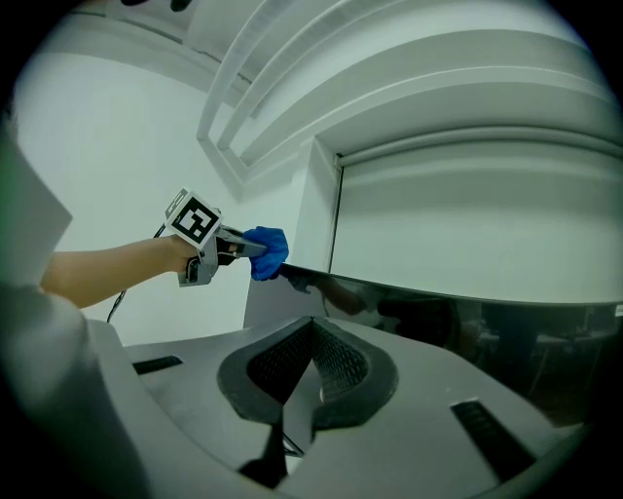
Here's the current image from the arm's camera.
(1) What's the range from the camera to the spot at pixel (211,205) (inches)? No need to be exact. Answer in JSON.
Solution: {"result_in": 39}
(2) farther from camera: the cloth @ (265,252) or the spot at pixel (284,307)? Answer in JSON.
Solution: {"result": "cloth @ (265,252)"}
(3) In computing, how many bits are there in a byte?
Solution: Eight bits
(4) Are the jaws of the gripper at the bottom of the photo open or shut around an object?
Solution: The jaws are open, with nothing held between them.
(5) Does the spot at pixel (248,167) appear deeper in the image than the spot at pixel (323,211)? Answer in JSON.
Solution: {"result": true}
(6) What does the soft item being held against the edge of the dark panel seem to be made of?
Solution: It seems to be made of fabric.
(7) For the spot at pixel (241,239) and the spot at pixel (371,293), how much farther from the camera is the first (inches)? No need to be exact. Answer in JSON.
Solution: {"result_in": 5}
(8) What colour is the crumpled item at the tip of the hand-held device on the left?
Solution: Bright blue
